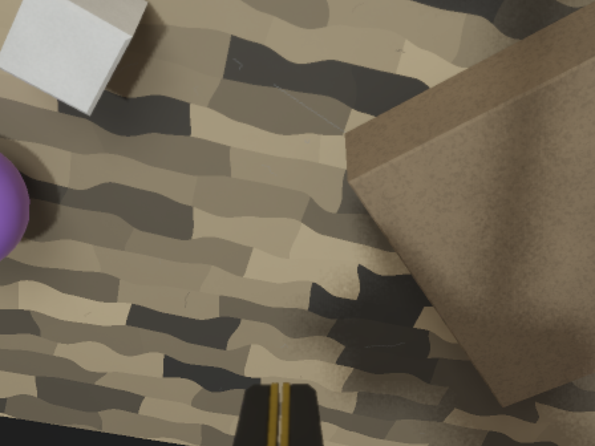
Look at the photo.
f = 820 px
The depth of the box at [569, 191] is 244 mm.
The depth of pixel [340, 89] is 261 mm.
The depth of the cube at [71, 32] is 222 mm.
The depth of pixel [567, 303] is 270 mm.
